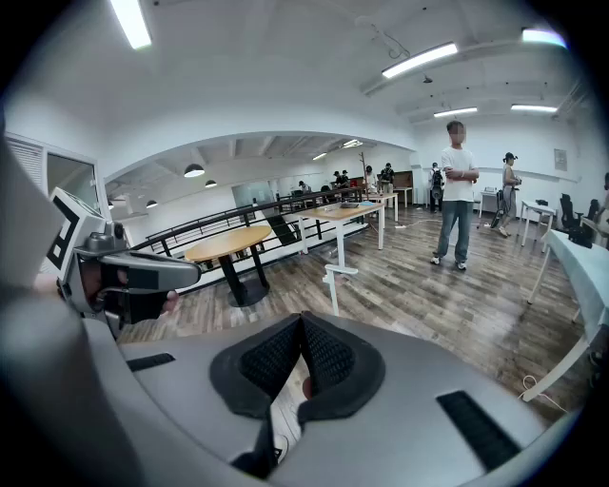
nearer item, the handle @ (333, 282) vs pixel (308, 213):
The handle @ (333, 282)
dist the handle @ (333, 282) to pixel (308, 213):
5.6 ft
farther item, pixel (265, 262) vs pixel (186, 162):
Pixel (186, 162)
closer one (pixel (329, 200), pixel (389, 277)):
Pixel (389, 277)
pixel (220, 132) camera depth:
5.4 ft
